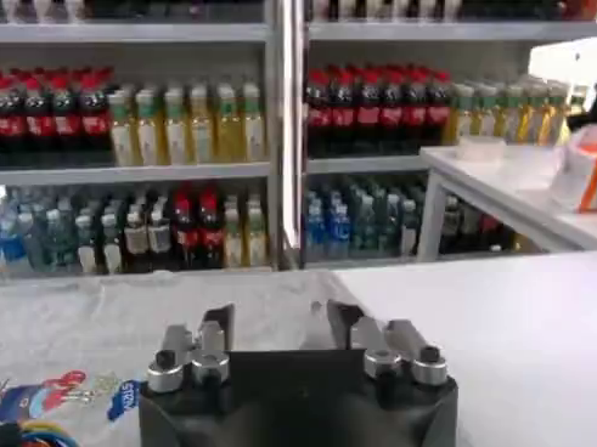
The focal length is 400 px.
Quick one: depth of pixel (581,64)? Roughly 130.6 centimetres.
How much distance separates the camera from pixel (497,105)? Roughly 120.9 centimetres.
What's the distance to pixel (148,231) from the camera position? Roughly 112.6 centimetres.
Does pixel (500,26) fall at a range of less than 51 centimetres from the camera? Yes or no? No.
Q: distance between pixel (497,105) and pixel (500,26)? Roughly 21.5 centimetres.
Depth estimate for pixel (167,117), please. Roughly 105.3 centimetres.
